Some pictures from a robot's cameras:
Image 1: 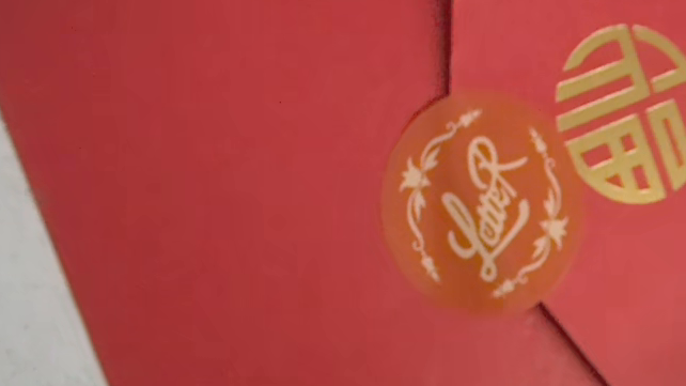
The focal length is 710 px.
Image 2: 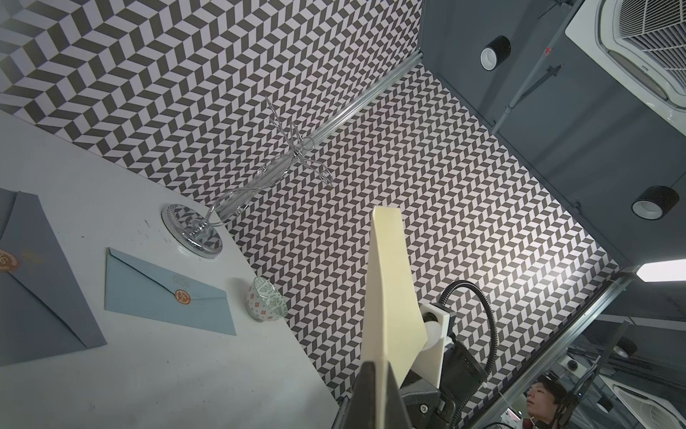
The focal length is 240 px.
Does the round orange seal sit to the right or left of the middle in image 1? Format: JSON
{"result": "right"}

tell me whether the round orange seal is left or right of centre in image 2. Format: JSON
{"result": "left"}

